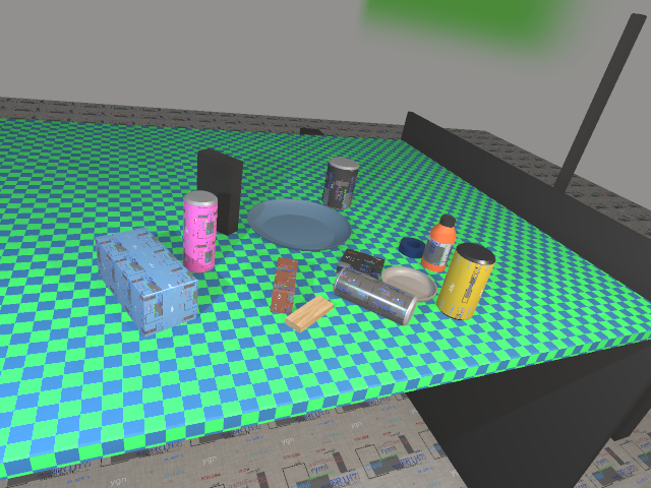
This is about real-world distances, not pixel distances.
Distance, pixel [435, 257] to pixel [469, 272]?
16.7 centimetres
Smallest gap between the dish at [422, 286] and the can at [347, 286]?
1.9 centimetres
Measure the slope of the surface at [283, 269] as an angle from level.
0°
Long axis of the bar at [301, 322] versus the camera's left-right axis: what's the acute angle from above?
54°
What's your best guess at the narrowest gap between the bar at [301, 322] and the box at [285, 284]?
0.6 centimetres
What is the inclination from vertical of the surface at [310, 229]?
90°
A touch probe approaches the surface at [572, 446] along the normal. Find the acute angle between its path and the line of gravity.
90°
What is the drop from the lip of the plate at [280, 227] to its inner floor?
2.3 centimetres
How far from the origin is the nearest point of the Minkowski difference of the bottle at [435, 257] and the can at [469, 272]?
8.9 centimetres
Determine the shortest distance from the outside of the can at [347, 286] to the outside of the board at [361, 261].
3.3 centimetres
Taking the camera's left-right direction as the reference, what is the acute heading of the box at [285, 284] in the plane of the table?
89°
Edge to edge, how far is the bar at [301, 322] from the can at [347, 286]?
2.1 centimetres
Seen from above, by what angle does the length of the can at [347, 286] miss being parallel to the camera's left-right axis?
28°
